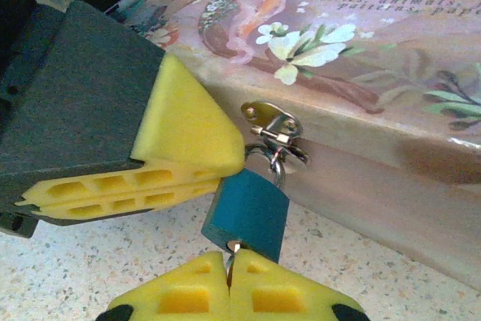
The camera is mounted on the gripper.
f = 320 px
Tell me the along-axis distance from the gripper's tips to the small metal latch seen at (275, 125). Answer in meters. Around 0.031 meters
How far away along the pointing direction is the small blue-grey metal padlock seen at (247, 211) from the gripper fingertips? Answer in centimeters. Around 0.7 centimeters
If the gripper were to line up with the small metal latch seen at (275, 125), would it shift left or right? Right
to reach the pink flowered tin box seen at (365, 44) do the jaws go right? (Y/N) Y
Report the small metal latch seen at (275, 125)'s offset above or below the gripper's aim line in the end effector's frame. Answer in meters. Up: 0.033 meters
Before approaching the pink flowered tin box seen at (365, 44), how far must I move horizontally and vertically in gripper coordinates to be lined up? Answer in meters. Right: 0.042 meters and up: 0.059 meters
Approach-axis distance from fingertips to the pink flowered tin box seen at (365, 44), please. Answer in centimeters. Around 3.5 centimeters
